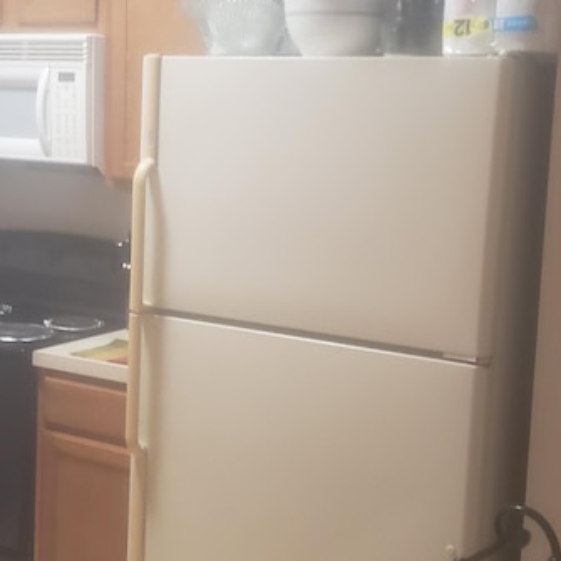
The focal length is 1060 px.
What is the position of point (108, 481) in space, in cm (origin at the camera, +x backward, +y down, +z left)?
(-274, 52, 45)

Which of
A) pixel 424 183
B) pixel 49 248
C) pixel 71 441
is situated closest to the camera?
pixel 424 183

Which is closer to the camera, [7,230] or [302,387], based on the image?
[302,387]

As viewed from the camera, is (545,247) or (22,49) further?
(22,49)

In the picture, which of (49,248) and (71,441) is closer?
(71,441)

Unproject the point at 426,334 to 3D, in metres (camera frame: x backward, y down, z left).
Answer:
(-2.08, 0.10, -0.28)

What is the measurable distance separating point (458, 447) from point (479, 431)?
53 mm

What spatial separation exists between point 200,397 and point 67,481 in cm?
68

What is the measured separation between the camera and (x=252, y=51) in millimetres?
2306

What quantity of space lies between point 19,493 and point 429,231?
1.41 metres

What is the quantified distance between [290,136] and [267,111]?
76mm

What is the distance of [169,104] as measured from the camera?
2.28 m

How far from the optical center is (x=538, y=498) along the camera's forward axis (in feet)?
7.23

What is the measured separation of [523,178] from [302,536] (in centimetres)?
87

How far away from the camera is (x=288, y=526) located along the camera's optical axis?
2250 mm

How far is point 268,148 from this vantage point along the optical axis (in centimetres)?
218

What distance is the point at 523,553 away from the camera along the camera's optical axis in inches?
88.5

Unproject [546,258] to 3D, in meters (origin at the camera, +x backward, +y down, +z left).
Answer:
(-2.15, -0.04, -0.53)

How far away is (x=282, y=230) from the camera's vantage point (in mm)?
2191

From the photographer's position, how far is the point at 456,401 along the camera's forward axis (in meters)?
2.06

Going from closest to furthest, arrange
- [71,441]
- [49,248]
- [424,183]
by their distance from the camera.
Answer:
1. [424,183]
2. [71,441]
3. [49,248]

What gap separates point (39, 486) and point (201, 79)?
49.1 inches

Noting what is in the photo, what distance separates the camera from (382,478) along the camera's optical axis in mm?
2146
